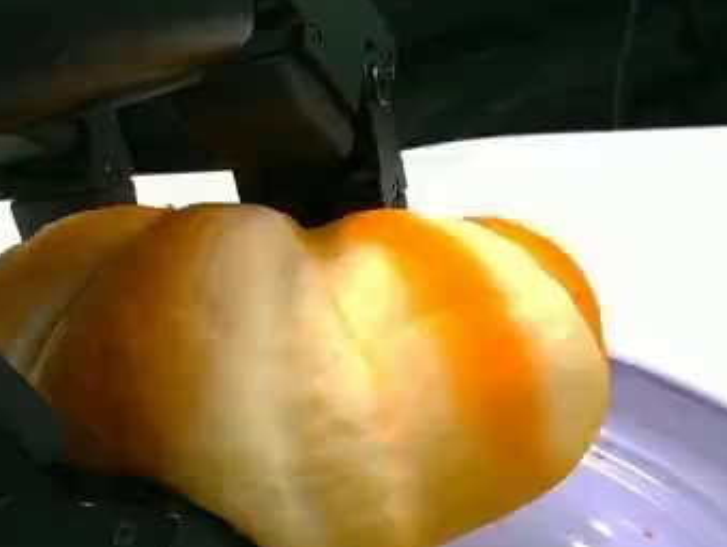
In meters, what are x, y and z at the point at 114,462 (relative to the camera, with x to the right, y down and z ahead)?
(-0.030, 0.023, 0.100)

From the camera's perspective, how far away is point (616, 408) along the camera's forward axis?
235mm

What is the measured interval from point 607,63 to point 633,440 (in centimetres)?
53.5

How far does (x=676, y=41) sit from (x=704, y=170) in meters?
0.289

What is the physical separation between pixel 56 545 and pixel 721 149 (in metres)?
0.459

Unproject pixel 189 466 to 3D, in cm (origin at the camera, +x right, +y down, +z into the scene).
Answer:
(-2.0, 2.3, 9.8)

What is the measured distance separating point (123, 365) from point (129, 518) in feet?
0.059

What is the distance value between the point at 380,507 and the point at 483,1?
0.639 m

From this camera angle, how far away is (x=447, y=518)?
0.384ft

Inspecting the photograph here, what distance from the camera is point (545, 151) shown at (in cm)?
47.2

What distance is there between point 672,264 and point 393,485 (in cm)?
27.8

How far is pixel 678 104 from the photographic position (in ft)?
2.345

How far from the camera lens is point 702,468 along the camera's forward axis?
21.8 centimetres

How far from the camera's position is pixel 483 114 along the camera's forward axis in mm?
719

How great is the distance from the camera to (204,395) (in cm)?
9.8

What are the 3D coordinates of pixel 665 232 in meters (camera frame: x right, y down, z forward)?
(0.130, -0.018, 0.383)

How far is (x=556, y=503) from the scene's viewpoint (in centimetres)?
22.0

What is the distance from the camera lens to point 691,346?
0.988 feet
